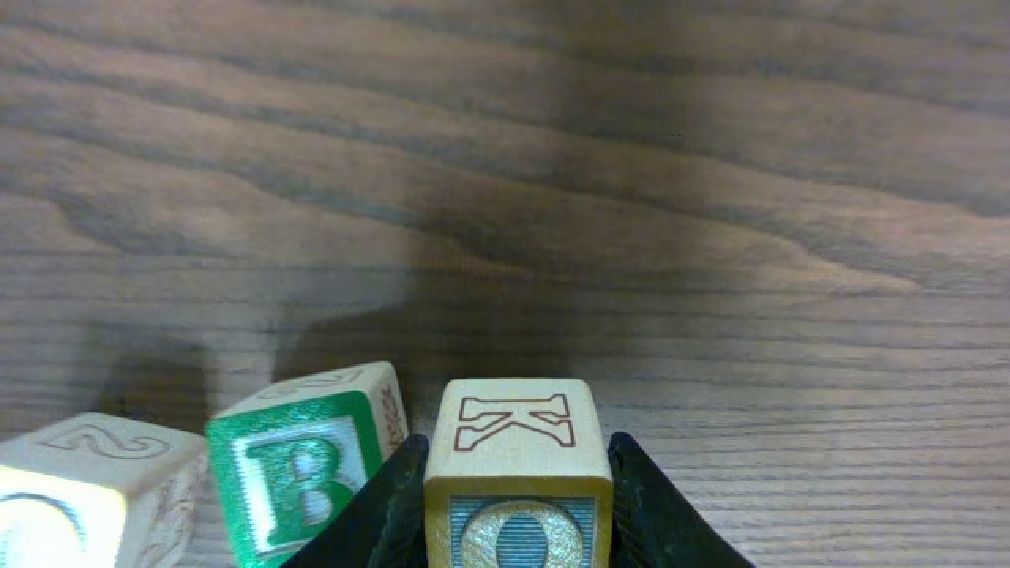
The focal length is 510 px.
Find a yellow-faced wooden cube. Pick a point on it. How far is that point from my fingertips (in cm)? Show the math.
Where the fingertips would meet: pixel (503, 466), depth ≈ 9.5 cm
Yellow-faced wooden cube: pixel (516, 474), depth ≈ 7.6 cm
Forward = object depth - fingertip depth = 7.6 - 9.5 = -1.9 cm
Right of the fingertips ≈ 0.2 cm
Down from the fingertips ≈ -0.5 cm
Distance = sqrt(forward^2 + right^2 + down^2) = sqrt((-1.9)^2 + 0.2^2 + (-0.5)^2) = 2.0 cm
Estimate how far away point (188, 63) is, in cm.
11.9
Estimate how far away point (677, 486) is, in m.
0.129
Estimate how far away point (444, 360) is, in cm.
12.5
